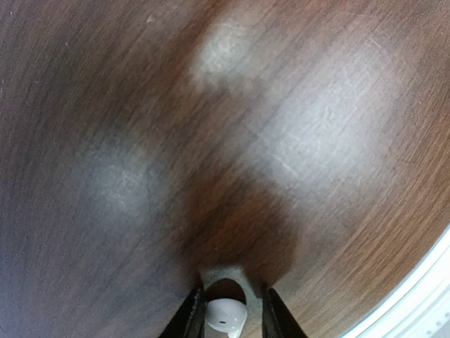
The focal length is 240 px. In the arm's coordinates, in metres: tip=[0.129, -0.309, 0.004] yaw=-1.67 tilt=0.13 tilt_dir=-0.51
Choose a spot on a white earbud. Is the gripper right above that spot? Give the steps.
White earbud: pixel (226, 313)
Spot straight below the gripper: (233, 298)
Gap right in the picture ~ -0.003 m
Gap up in the picture ~ -0.001 m
Picture right, in the arm's axes = (cos(yaw), sin(yaw)) = (cos(-1.67), sin(-1.67)) = (-0.099, -0.995)
Picture up, in the arm's axes = (-sin(yaw), cos(yaw)) = (0.995, -0.099)
Move = gap right * picture right + gap up * picture up = -0.003 * (-0.099, -0.995) + (-0.001) * (0.995, -0.099) = (-0.001, 0.003) m
Target = tip + move = (0.129, -0.309) + (-0.001, 0.003) = (0.128, -0.306) m
Distance to move = sqrt((-0.001)**2 + 0.003**2) = 0.003 m
Lined up (within 0.02 m)? 0.003 < 0.02, so yes
